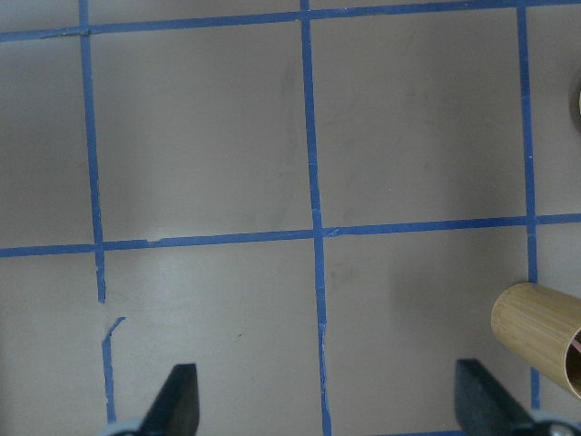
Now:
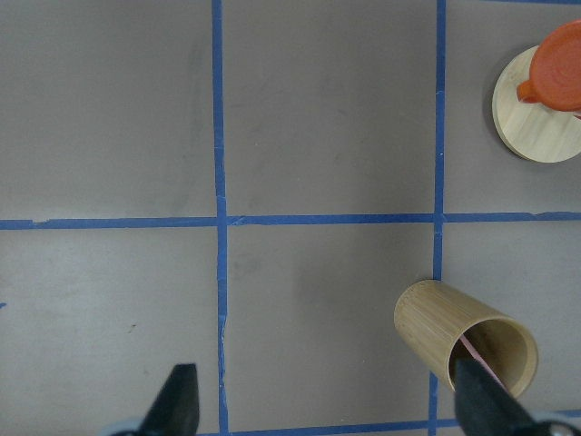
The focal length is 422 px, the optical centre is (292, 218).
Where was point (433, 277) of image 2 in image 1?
[529, 280]
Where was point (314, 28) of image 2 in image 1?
[398, 45]
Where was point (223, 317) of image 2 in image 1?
[323, 325]
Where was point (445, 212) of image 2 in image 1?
[537, 214]
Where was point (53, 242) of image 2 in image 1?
[165, 260]
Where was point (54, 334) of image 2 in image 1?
[168, 345]
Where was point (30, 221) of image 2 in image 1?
[145, 240]
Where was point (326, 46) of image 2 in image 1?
[410, 62]
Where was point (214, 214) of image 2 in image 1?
[311, 227]
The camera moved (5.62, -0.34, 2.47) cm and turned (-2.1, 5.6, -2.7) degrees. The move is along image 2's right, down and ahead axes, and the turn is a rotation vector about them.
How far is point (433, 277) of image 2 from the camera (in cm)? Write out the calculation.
In image 1: (529, 280)
Lens distortion: small
Without the rotation = (529, 280) rotated by (2.1, -5.6, 2.7) degrees = (474, 271)
Disparity in x = 474 − 433 = 41 px
Pixels from centre = 474 − 292 = 182 px
Depth = (focal length × move right − pixels from centre × move ahead) / disparity = (422 × 5.62 − 182 × 2.47) / 41 = (2371.64 − 449.54) / 41 = 1922.1 / 41 = 46.9 cm
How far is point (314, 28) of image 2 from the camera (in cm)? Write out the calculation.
In image 1: (398, 45)
Lens distortion: small
Without the rotation = (398, 45) rotated by (2.1, -5.6, 2.7) degrees = (365, 35)
Disparity in x = 365 − 314 = 51 px
Pixels from centre = 365 − 292 = 73 px
Depth = (focal length × move right − pixels from centre × move ahead) / disparity = (422 × 5.62 − 73 × 2.47) / 51 = (2371.64 − 180.31) / 51 = 2191.33 / 51 = 43.0 cm
